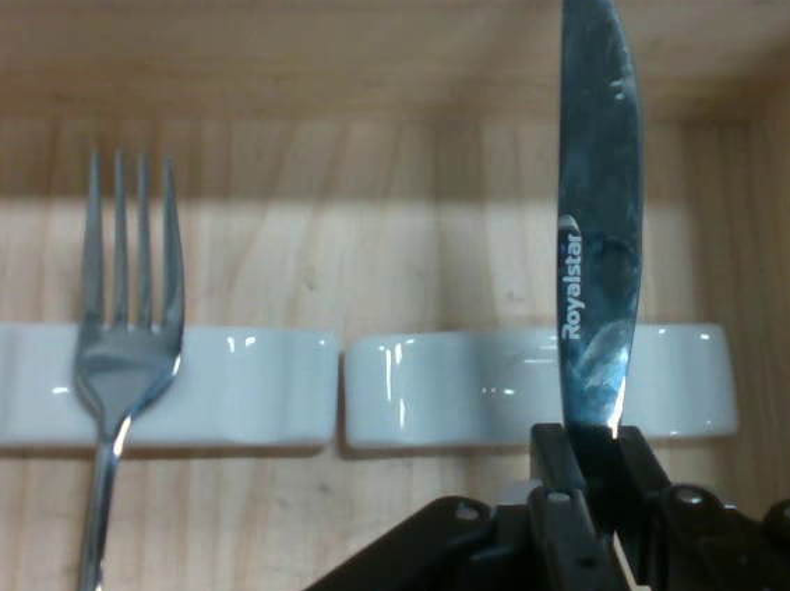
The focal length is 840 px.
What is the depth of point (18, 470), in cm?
23.7
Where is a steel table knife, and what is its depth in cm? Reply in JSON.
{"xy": [600, 252], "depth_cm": 17.2}
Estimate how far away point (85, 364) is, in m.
0.23
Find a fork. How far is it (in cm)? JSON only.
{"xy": [127, 349], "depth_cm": 23.3}
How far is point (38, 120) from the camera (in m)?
0.26
